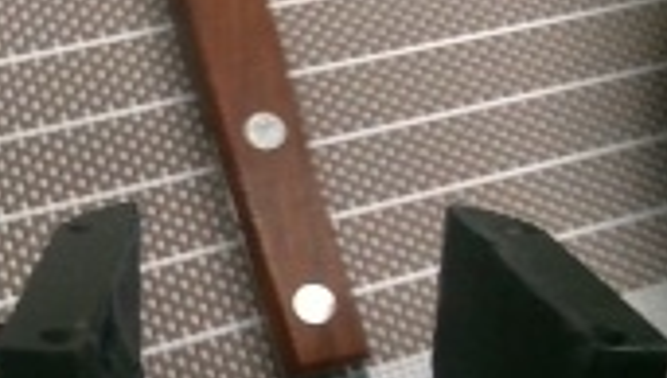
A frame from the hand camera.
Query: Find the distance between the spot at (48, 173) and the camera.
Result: 5.1 inches
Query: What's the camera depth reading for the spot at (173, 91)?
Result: 5.4 inches
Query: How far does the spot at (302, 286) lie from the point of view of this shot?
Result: 4.9 inches
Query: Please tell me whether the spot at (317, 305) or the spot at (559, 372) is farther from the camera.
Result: the spot at (317, 305)
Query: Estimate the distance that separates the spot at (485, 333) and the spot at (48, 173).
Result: 2.8 inches
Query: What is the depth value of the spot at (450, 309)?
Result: 4.1 inches
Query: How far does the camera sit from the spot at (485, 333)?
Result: 3.7 inches
